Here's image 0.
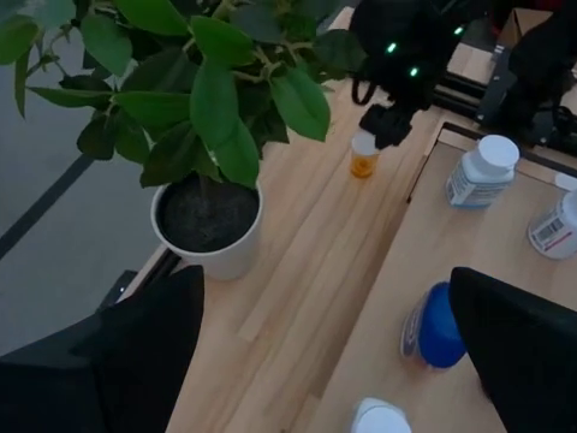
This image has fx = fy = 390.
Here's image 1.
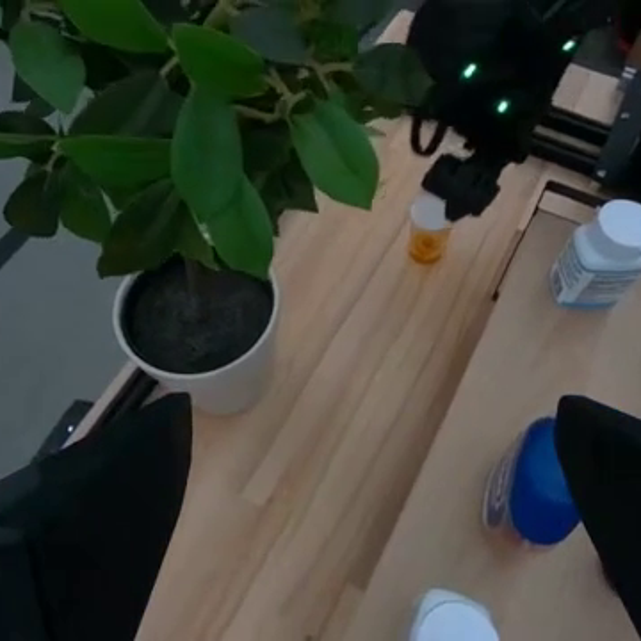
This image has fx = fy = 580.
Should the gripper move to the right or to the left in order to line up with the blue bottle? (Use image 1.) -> right
